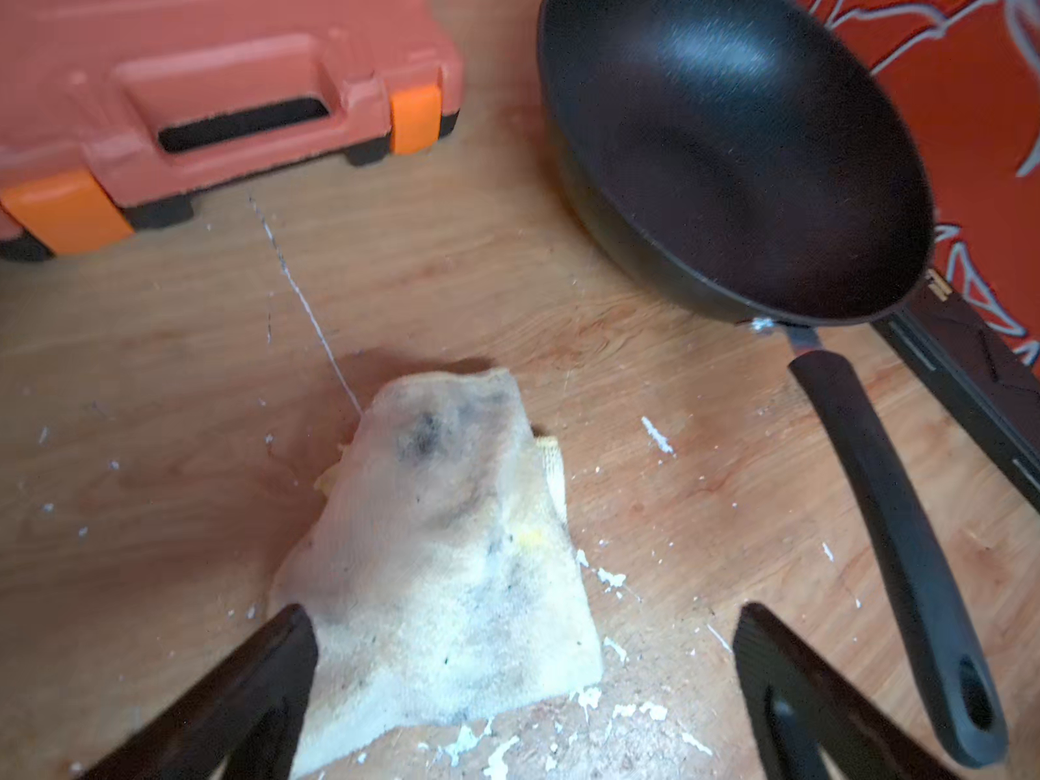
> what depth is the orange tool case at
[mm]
196 mm
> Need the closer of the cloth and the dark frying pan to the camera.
the cloth
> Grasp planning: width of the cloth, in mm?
140 mm
